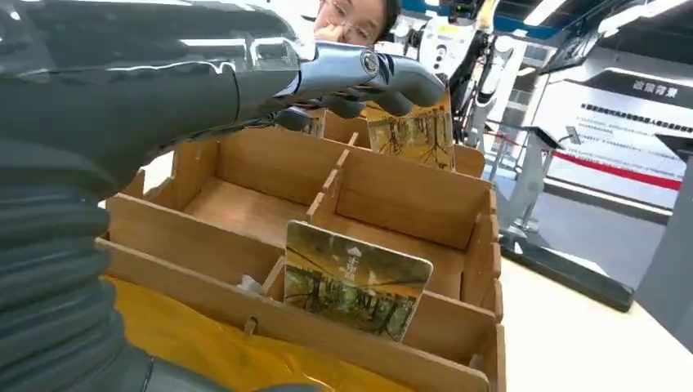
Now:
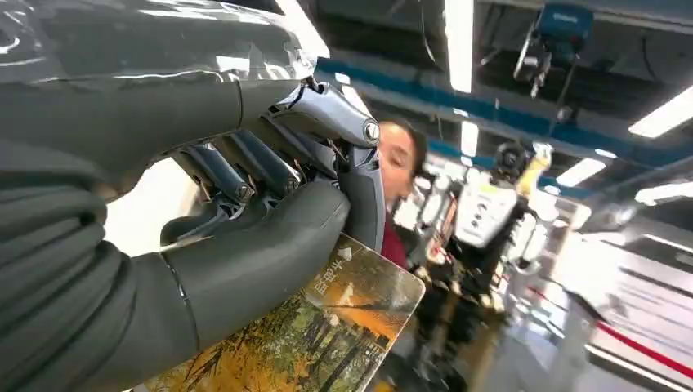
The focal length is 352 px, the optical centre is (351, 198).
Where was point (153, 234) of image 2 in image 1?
hidden
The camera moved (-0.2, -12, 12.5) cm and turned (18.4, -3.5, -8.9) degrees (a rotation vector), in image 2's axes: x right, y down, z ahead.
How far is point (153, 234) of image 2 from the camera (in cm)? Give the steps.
Same point in image 1: hidden, so can't triangulate
Estimated depth ~ 51.6 cm
